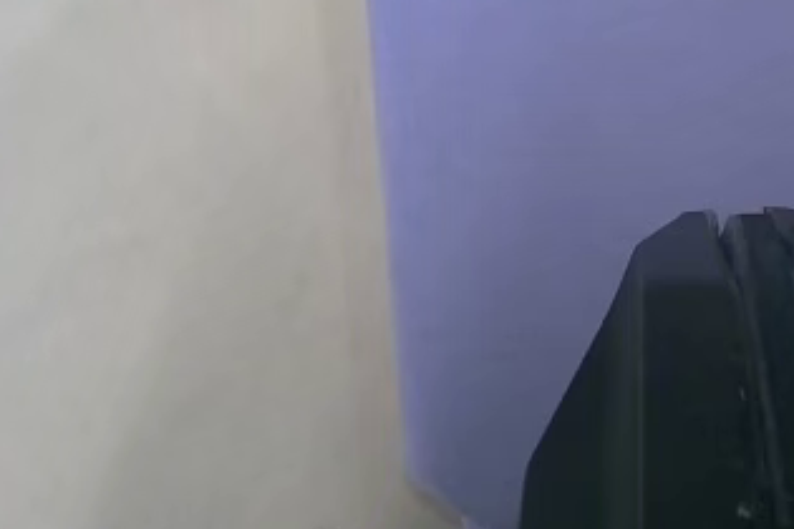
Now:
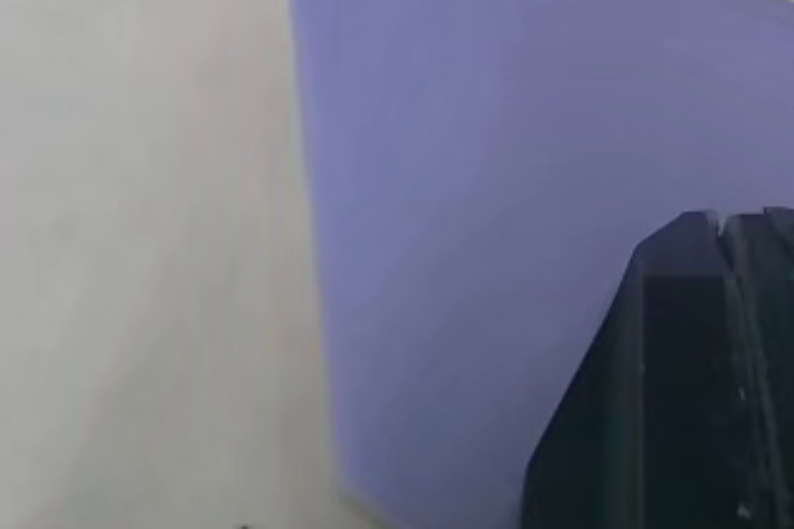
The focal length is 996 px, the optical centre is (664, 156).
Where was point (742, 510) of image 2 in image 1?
on the gripper
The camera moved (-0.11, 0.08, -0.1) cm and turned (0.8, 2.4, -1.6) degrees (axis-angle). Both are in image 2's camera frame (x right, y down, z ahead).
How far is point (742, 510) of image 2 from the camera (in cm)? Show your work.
Match in image 1: it moves with the camera, so can't triangulate
Depth by eye ≈ 5.8 cm
